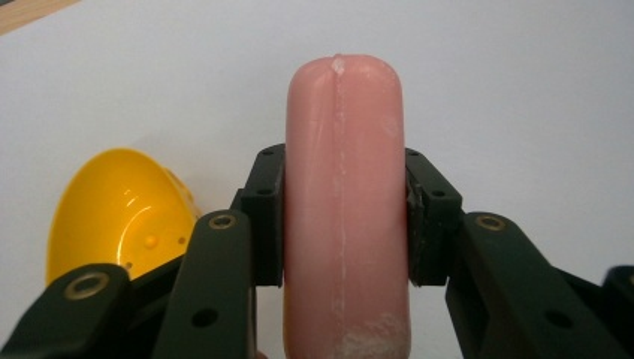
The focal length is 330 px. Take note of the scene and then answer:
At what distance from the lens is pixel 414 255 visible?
7.5cm

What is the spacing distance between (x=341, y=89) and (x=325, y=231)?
0.101 feet

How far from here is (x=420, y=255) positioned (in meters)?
0.074

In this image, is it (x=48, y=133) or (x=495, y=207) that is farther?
(x=48, y=133)

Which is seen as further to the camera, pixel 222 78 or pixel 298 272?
pixel 222 78

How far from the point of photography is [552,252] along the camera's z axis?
207mm

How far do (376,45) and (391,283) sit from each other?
237mm

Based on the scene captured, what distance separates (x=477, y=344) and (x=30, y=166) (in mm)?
291

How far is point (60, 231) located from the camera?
0.517ft

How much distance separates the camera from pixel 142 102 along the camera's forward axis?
24.6cm

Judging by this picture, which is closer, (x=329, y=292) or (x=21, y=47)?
(x=329, y=292)

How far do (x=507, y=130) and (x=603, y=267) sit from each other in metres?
0.105

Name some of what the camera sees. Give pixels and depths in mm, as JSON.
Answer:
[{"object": "yellow bowl-like shell", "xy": [120, 217], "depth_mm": 184}]

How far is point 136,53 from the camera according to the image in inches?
10.30

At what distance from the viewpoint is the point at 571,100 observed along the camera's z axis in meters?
0.244

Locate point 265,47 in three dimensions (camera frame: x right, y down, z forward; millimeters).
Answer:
(-42, -108, 263)

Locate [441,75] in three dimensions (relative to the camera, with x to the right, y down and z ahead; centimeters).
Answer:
(9.7, -8.2, 25.3)

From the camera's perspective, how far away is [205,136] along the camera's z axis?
23.5 centimetres
